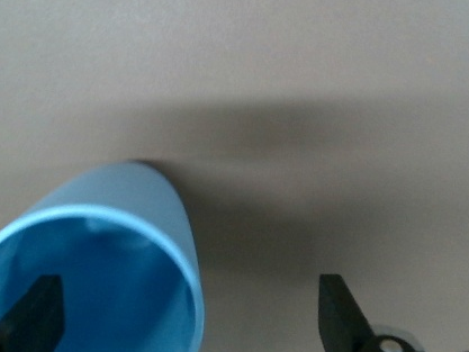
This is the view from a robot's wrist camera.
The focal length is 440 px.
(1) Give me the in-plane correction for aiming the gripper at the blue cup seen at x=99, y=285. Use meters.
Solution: 0.046 to the left, 0.019 down
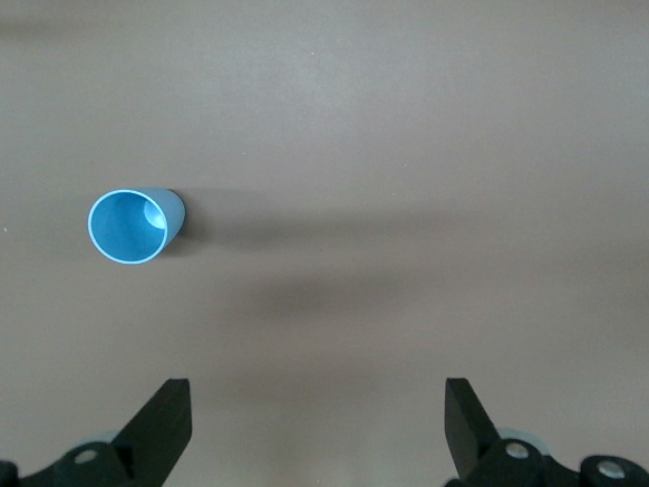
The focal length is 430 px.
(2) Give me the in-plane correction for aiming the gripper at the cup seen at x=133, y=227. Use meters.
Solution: 0.241 to the left, 0.028 up
